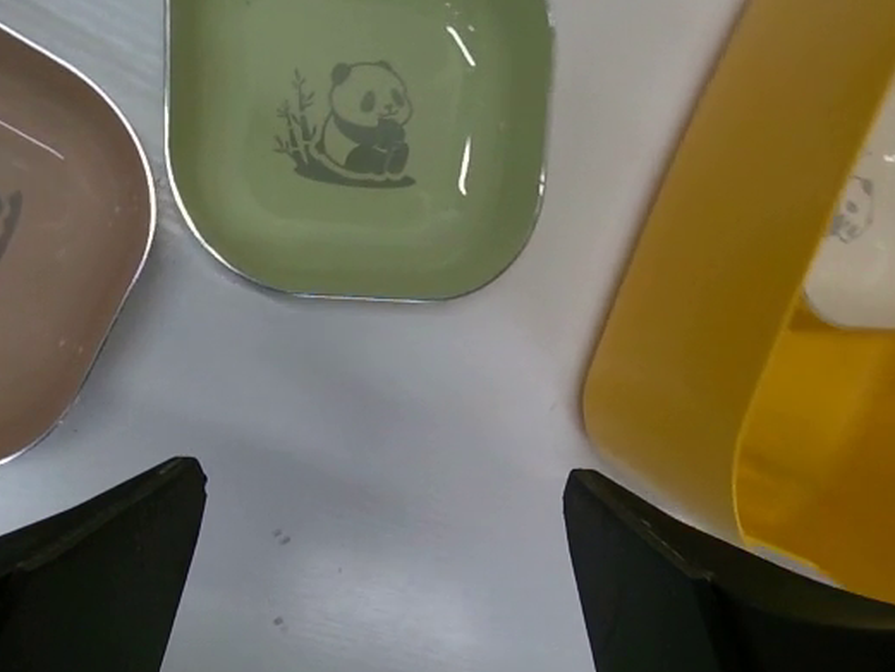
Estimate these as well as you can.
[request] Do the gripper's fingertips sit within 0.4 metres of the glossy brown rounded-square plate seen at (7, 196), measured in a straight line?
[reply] Yep.
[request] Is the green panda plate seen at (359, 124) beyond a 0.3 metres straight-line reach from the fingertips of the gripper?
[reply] Nope.
